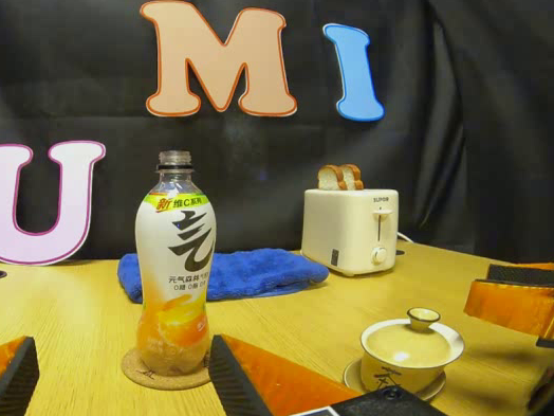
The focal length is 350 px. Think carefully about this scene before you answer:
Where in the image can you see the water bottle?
(174,263)

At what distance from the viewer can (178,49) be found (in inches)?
25.06

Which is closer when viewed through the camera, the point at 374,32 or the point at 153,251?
the point at 153,251

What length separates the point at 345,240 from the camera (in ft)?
1.918

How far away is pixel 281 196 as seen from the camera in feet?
2.567

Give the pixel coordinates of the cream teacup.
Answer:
[410,342]

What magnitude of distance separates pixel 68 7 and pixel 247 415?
2.729 ft

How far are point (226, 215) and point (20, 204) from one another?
0.440 meters

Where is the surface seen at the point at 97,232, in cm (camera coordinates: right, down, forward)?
(-35.3, 5.9, 60.4)

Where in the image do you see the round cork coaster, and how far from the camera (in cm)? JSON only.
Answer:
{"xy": [146, 375], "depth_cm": 24.1}

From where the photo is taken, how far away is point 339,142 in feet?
2.789

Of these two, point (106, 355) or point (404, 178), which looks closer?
point (106, 355)

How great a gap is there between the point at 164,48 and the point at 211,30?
0.431 ft

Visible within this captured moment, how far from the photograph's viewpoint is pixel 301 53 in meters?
0.784

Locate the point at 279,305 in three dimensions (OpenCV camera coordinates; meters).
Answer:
(0.012, 0.147, 0.448)

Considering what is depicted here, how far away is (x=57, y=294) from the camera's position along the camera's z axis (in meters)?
0.395

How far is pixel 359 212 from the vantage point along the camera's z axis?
22.53 inches

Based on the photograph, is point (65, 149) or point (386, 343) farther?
point (65, 149)

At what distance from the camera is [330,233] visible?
631 millimetres

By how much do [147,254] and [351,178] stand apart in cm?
51.0
